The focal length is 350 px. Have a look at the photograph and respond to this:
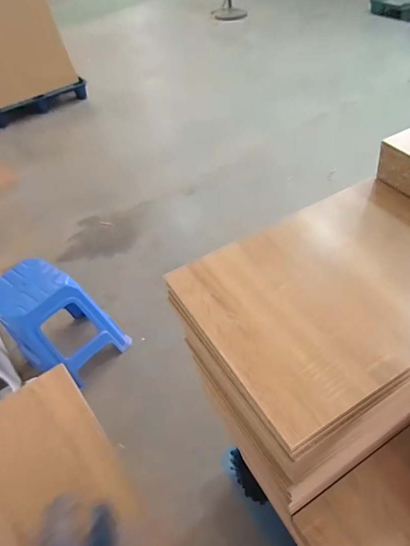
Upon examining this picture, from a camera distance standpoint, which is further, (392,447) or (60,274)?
(60,274)

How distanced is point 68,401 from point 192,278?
0.320m

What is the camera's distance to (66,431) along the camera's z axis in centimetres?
57.9

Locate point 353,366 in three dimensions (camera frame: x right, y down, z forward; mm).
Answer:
(179, 112, 385)

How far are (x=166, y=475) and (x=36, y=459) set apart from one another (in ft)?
3.752

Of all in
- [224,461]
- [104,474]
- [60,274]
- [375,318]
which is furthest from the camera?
[60,274]

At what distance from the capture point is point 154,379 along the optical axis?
1.717 meters

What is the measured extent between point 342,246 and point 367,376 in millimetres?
245

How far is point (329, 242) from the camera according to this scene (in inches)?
22.17

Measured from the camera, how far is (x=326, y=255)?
546 millimetres

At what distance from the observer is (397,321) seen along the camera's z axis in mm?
422

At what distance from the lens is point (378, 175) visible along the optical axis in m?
0.653

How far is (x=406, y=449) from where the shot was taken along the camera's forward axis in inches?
22.89

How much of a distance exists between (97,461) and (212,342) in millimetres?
292

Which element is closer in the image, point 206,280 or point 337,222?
point 206,280

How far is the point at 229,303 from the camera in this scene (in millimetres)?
499

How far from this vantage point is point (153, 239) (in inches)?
88.06

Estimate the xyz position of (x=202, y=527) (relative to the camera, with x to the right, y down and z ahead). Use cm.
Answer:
(-1.7, 99.3, 119.4)

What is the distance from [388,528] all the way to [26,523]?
23.39 inches

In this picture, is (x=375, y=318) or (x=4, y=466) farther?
(x=4, y=466)

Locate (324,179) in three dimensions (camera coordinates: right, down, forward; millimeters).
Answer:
(756, -556, 2273)

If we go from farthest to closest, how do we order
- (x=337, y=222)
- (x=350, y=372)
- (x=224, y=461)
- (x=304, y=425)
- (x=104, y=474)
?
(x=224, y=461) → (x=337, y=222) → (x=104, y=474) → (x=350, y=372) → (x=304, y=425)

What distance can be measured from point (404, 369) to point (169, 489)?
143.9 centimetres
